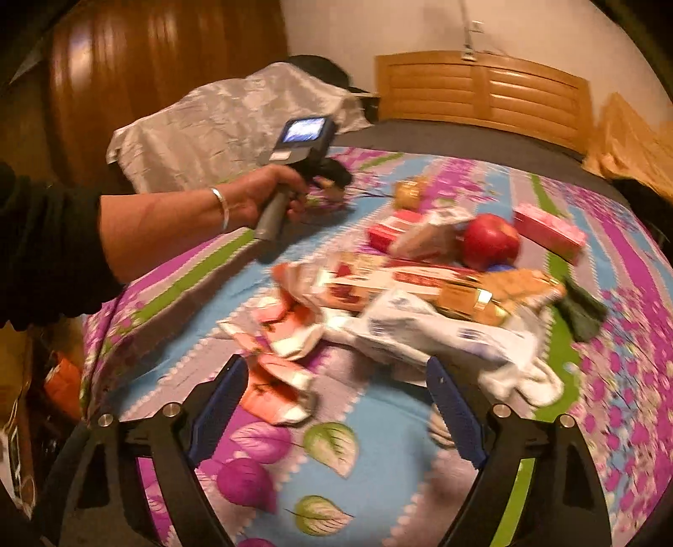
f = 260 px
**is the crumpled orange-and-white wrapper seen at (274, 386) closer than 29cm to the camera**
yes

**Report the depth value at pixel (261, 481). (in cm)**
12.9

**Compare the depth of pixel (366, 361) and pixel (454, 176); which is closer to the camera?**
pixel (366, 361)

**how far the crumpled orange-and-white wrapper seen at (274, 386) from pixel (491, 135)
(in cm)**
140.0

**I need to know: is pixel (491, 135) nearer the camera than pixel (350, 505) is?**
no

